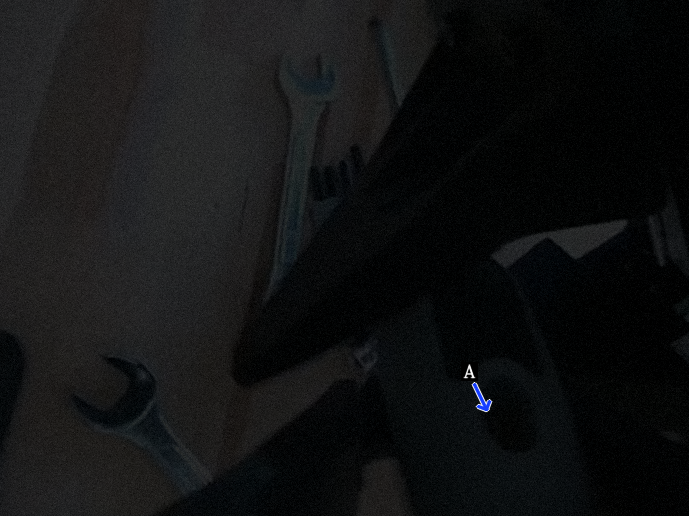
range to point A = 3.5 in.
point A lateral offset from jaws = Right 0.1 in.
